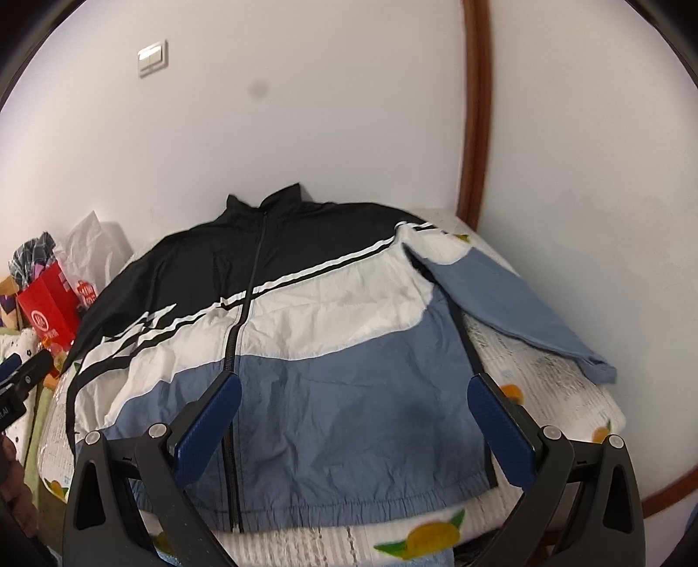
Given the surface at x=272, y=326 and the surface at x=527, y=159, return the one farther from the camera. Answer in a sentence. Between the surface at x=527, y=159 and the surface at x=272, y=326, the one that lies farther from the camera is the surface at x=527, y=159.
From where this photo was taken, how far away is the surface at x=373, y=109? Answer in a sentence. The photo places the surface at x=373, y=109 at a depth of 53.6 cm.
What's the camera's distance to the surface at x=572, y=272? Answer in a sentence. From the viewpoint of this photo, the surface at x=572, y=272 is 39.9 cm away.
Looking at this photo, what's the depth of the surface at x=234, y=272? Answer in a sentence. The distance between the lens and the surface at x=234, y=272 is 46.3 cm.
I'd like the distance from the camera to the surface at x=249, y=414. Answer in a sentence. From the viewpoint of this photo, the surface at x=249, y=414 is 23.5 cm away.
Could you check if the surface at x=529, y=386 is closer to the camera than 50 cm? Yes
